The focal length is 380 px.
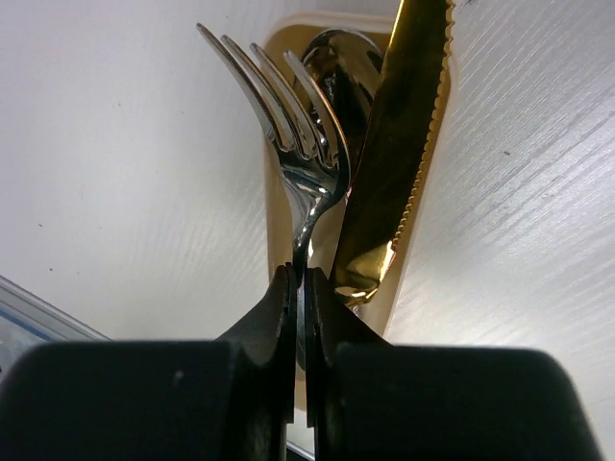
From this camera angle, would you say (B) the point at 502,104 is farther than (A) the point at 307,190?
No

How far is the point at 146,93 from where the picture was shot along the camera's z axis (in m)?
0.139

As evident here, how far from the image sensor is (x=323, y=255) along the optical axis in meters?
0.133

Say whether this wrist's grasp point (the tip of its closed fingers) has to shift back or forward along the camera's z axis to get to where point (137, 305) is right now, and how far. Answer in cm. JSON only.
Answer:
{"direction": "forward", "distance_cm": 10.3}

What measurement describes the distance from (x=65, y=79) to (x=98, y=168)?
41 millimetres

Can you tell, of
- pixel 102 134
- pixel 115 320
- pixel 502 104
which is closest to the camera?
pixel 502 104

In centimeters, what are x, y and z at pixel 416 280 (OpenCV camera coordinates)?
(4.4, 2.0, 15.4)

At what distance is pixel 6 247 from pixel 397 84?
0.954ft

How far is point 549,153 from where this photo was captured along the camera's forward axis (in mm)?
106

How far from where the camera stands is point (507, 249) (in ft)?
0.429

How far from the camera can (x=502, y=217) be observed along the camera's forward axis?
4.87 inches

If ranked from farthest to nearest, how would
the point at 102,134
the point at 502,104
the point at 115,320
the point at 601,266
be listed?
1. the point at 115,320
2. the point at 102,134
3. the point at 601,266
4. the point at 502,104

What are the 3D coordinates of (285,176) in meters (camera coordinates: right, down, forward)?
(-0.007, -0.019, 0.125)

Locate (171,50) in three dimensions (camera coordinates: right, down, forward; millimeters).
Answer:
(-46, -61, 125)

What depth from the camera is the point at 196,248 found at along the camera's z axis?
0.189 m

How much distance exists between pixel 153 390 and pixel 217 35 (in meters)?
0.114

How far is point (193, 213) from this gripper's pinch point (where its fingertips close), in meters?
0.061

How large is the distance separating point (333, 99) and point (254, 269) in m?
0.100

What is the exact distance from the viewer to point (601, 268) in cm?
12.4

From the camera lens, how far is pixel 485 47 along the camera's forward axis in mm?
95

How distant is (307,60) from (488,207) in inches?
2.92

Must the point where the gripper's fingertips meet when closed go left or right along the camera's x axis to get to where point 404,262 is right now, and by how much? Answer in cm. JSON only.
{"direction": "right", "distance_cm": 4.1}

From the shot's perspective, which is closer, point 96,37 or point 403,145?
point 403,145

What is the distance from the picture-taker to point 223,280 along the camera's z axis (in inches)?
7.86

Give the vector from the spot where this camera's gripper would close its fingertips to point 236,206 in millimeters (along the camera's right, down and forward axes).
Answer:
(-27, -29, 12)

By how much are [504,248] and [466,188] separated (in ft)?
0.092

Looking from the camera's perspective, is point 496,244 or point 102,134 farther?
point 102,134
